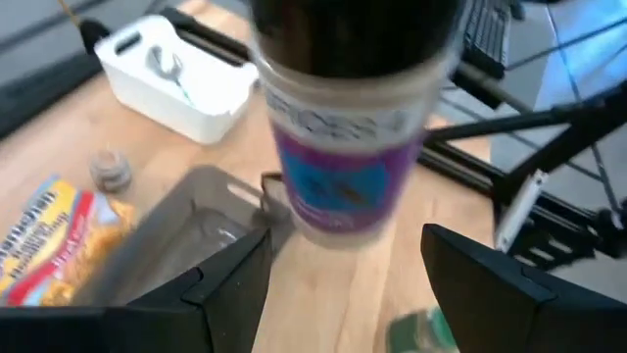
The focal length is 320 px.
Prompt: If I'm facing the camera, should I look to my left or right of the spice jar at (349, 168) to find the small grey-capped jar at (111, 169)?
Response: right

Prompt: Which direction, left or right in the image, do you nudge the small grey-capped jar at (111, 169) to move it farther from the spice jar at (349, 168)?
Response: left

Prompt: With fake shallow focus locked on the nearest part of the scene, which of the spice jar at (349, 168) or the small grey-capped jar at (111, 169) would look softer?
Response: the small grey-capped jar

